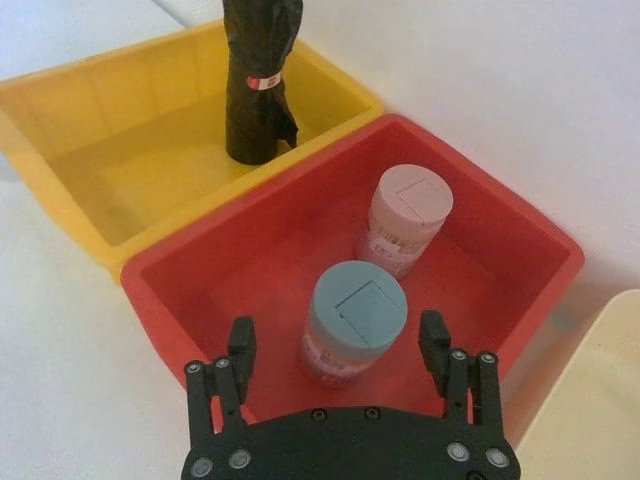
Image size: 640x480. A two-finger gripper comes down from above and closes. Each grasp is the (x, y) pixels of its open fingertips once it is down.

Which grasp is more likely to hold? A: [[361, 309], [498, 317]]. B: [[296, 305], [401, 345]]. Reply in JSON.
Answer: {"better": "B", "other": "finger_hits_object"}

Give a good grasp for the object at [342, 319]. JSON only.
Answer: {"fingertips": [[295, 292], [405, 356]]}

